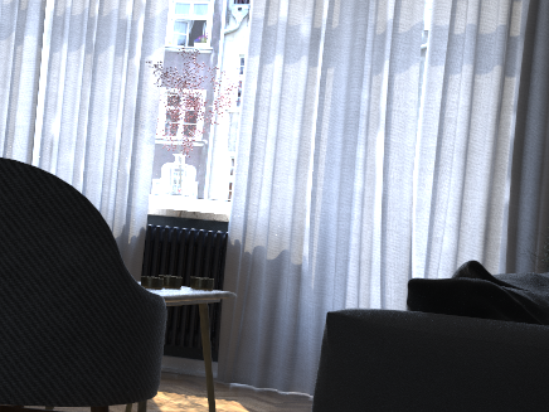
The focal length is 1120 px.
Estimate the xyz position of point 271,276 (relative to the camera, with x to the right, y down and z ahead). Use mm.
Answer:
(-16, 343, 5407)

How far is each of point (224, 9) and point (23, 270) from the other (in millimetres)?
4133

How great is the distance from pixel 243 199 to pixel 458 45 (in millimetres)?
1262

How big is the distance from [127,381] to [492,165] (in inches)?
131

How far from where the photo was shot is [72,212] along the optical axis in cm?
206

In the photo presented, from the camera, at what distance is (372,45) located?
17.6ft

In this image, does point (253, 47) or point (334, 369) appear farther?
point (253, 47)

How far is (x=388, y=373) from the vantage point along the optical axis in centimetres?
202

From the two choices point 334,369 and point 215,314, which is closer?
point 334,369

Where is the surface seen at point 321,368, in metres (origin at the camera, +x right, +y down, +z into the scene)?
(0.09, 0.31, 2.12)

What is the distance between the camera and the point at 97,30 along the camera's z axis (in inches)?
225

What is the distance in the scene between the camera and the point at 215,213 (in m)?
5.67

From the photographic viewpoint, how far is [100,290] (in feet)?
6.96

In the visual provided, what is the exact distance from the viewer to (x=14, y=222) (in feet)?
6.66

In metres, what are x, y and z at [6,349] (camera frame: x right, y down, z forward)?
(-0.50, 0.27, 2.05)

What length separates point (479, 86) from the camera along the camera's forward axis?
5.23 metres

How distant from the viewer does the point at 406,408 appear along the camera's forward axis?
200 centimetres

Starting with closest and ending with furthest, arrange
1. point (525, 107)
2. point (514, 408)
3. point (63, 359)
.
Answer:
point (514, 408) → point (63, 359) → point (525, 107)

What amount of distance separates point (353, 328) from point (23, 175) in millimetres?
662

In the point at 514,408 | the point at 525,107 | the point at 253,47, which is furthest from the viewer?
the point at 253,47

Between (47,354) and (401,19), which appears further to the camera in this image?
(401,19)

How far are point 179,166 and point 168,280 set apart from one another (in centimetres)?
254

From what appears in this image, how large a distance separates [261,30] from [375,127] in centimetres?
77
